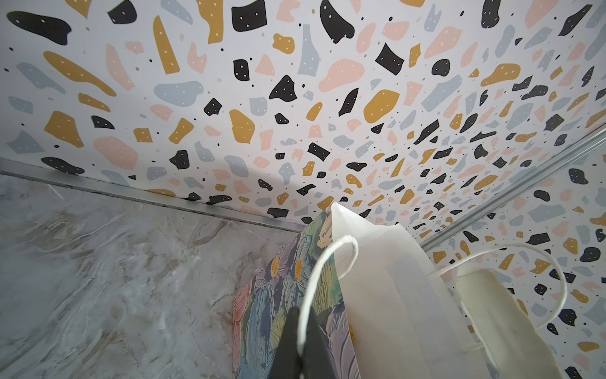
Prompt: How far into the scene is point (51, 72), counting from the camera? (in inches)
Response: I'd estimate 10.3 in.

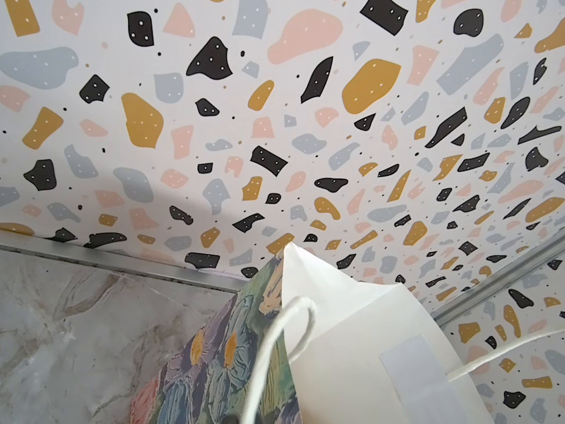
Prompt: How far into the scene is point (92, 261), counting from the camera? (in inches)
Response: I'd estimate 16.7 in.

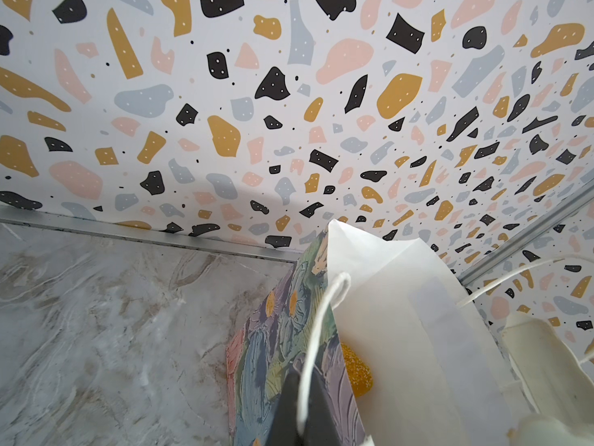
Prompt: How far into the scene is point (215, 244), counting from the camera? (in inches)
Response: I'd estimate 19.6 in.

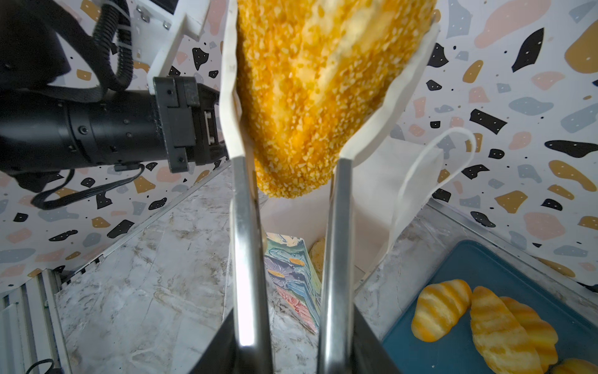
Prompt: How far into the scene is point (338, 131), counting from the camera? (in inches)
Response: I'd estimate 3.5 in.

